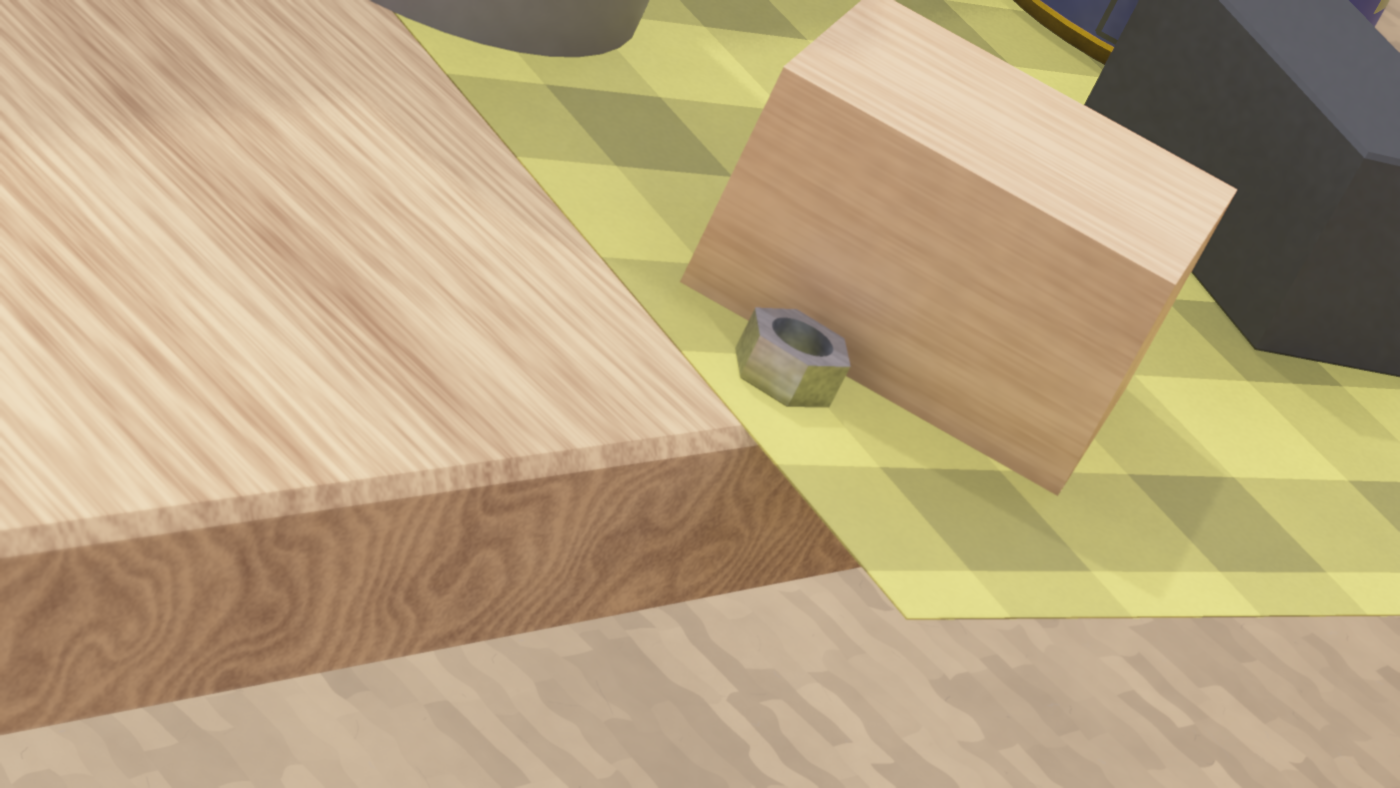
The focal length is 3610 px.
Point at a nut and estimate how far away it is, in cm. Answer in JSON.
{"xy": [792, 358], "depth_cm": 46.1}
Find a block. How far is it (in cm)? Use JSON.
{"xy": [959, 234], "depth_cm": 46.7}
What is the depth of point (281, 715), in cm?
201.2
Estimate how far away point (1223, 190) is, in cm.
49.6
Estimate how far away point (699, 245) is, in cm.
47.9
